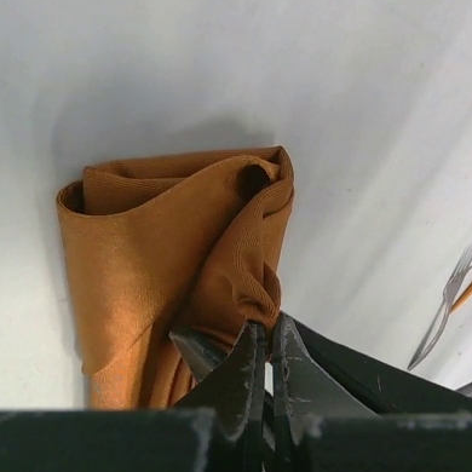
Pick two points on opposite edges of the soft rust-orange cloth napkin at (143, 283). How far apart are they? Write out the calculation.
Real span ≈ 6.7 cm
Opposite edges: (70, 291), (275, 270)
Apparent span = √((275 - 70)² + (291 - 270)²) = 206 px
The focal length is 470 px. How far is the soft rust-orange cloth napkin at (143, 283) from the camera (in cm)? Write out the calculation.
Depth = focal length × real span / apparent span = 470 × 6.7 / 206 = 15.3 cm
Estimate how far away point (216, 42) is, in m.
0.134
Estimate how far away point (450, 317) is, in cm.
44.1
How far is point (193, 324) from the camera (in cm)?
16.5
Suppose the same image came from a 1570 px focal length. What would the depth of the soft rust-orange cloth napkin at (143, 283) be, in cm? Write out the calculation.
Depth = focal length × real span / apparent span = 1570 × 6.7 / 206 = 51.1 cm
